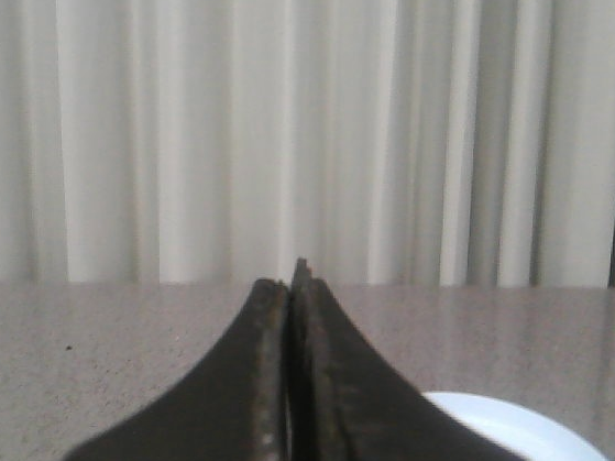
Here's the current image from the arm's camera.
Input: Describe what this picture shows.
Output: A dark gripper reaches over a speckled brownish surface with a pale round plate partly in view and a whitish curtain hanging behind.
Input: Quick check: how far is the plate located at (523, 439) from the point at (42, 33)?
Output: roughly 745 mm
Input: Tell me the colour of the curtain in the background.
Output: The curtain is a greyish white.
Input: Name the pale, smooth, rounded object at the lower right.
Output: A plate, partly in view.
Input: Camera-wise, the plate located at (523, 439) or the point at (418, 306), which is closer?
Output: the plate located at (523, 439)
